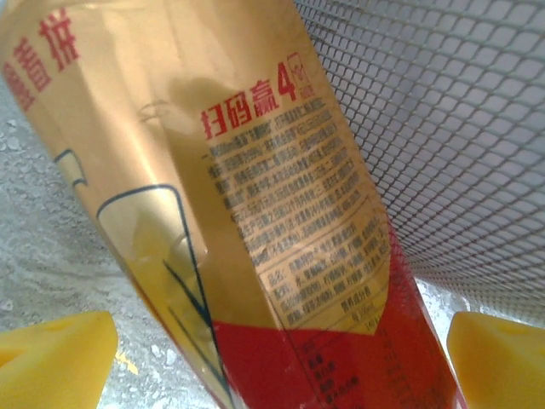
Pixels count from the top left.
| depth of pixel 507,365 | 3 in |
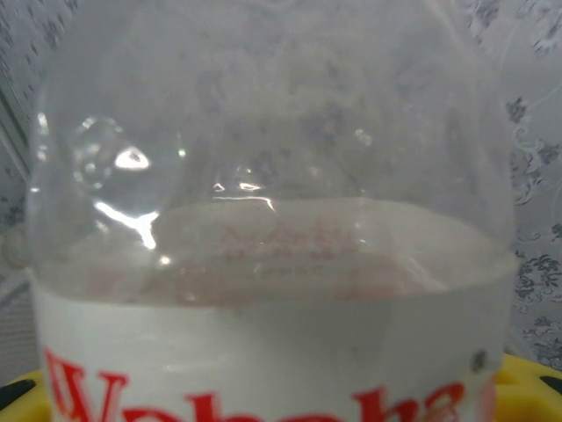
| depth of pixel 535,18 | 7 in |
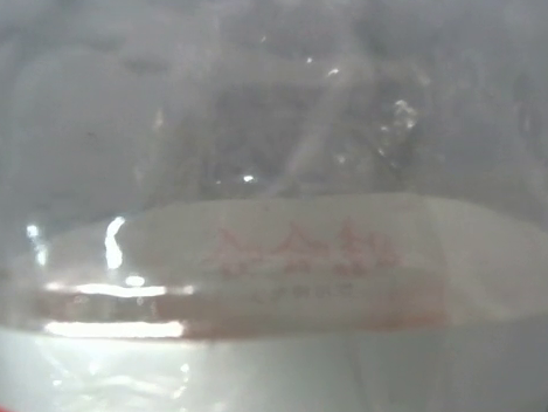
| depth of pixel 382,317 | 5 in |
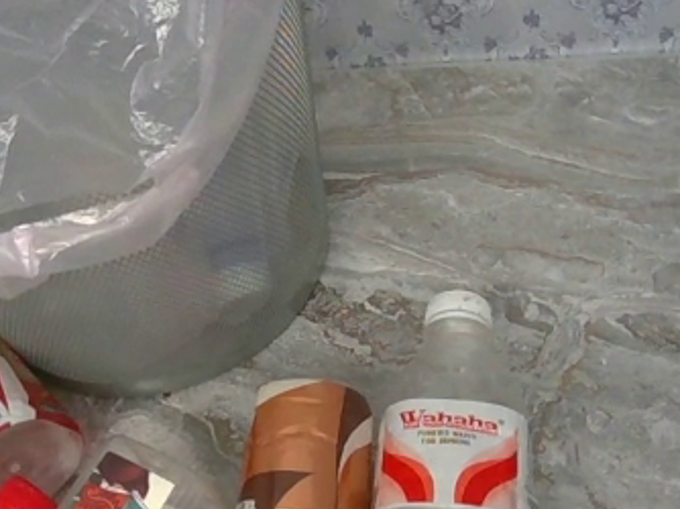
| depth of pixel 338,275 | 18 in |
